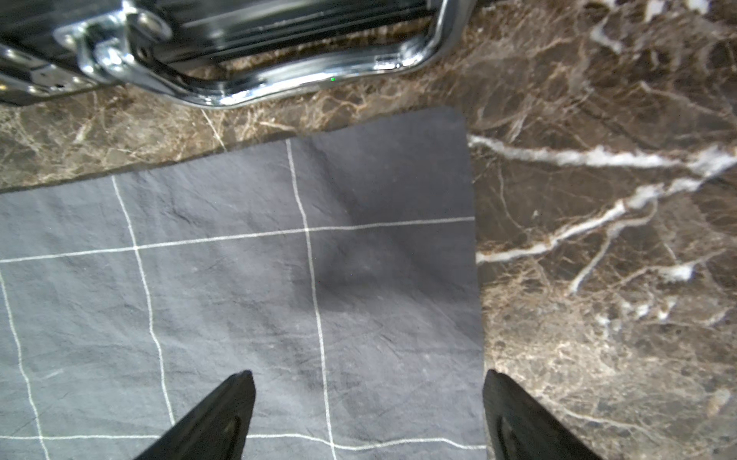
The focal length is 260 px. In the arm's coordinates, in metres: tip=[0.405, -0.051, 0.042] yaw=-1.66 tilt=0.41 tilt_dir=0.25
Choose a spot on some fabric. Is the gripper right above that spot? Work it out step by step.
Fabric: at (282, 259)
Going straight down, the gripper lands at: (376, 339)
Gap right in the picture ≈ -0.046 m
Gap up in the picture ≈ 0.036 m
Picture right, in the arm's axes = (cos(yaw), sin(yaw)) = (cos(-1.66), sin(-1.66)) = (-0.089, -0.996)
Picture up, in the arm's axes = (-sin(yaw), cos(yaw)) = (0.996, -0.089)
Move = gap right × picture right + gap up × picture up = -0.046 × (-0.089, -0.996) + 0.036 × (0.996, -0.089) = (0.040, 0.043) m
Goal = tip + move = (0.405, -0.051) + (0.040, 0.043) = (0.445, -0.008) m
Distance to move = √(0.040² + 0.043²) = 0.059 m
Lined up (within 0.02 m)? 0.059 ≥ 0.02, so no
